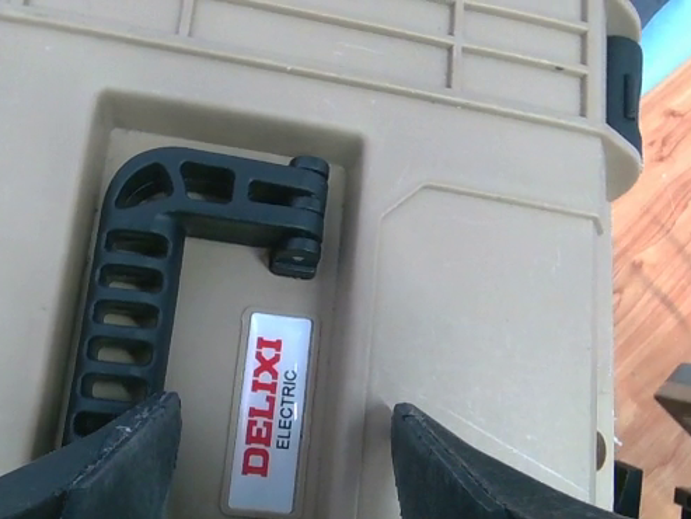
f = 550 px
### Determine the left-right offset of the black latch at pixel (625,52) from the fingertips. Use centimetres. Digits only. Positive means right.
12.7

### So how far away from us is the black latch at pixel (625,52) in this picture? Use centimetres. Digits only.
20.2

